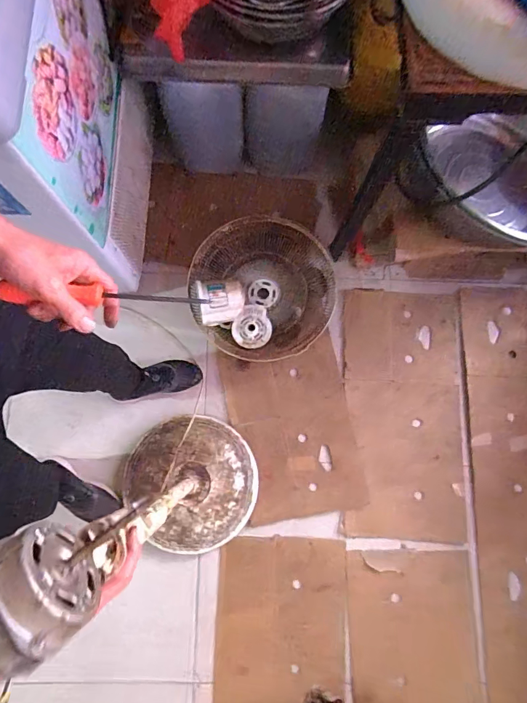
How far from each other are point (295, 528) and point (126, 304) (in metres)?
0.835

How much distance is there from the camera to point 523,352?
1241mm

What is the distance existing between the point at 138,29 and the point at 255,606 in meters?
1.503

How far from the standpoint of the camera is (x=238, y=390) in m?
1.256

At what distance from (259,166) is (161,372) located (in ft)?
2.286

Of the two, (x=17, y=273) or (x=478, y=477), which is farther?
(x=478, y=477)

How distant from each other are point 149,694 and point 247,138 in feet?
5.081

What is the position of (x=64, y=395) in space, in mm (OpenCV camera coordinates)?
(-587, 130, 1210)

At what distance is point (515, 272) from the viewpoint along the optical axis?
1281 millimetres

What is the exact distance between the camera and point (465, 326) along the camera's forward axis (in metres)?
1.280

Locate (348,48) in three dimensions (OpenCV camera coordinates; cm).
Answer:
(19.3, -68.4, 92.5)

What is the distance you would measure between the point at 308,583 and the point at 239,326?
75.8cm

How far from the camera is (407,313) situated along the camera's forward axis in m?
1.284

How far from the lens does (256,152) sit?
48.38 inches

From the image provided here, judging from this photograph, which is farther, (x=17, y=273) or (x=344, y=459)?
(x=344, y=459)

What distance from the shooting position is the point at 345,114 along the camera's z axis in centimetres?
108.5

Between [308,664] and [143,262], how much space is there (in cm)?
123.4

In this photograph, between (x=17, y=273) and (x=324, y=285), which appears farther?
(x=324, y=285)

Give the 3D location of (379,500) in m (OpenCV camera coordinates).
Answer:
(0.336, 0.431, 1.187)

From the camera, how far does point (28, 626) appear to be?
271mm

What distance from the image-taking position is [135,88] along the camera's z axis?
3.487 feet
